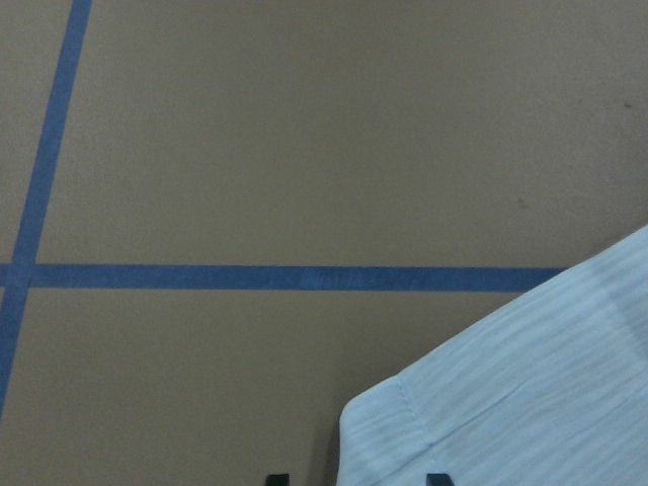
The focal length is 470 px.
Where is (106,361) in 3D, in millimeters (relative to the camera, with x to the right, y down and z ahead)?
(-83, 44, 179)

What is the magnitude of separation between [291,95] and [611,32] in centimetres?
15.4

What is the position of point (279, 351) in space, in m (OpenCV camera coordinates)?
(-0.017, 0.040, 0.178)

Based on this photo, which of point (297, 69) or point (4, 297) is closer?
point (4, 297)

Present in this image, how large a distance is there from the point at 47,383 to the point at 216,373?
0.064m

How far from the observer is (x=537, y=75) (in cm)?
21.4

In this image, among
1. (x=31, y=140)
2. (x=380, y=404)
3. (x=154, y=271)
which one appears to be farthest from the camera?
(x=31, y=140)

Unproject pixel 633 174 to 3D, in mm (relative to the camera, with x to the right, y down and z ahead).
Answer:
(130, -30, 197)

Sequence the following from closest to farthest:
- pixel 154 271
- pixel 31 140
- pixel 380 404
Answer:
1. pixel 380 404
2. pixel 154 271
3. pixel 31 140

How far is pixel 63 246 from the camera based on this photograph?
195mm

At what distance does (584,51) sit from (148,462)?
25.3cm

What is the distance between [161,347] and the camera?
0.180 m

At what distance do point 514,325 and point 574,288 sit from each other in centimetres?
2.8

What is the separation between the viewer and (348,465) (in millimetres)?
162

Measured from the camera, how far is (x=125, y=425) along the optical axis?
0.564 feet

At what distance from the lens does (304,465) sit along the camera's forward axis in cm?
16.6

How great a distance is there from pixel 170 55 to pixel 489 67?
0.150 m

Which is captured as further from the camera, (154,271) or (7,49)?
(7,49)

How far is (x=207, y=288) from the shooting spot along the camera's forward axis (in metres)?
0.187

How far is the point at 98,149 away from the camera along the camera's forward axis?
0.209 meters

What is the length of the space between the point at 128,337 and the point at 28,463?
0.054 meters

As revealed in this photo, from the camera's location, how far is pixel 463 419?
167 mm

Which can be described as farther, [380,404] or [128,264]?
[128,264]
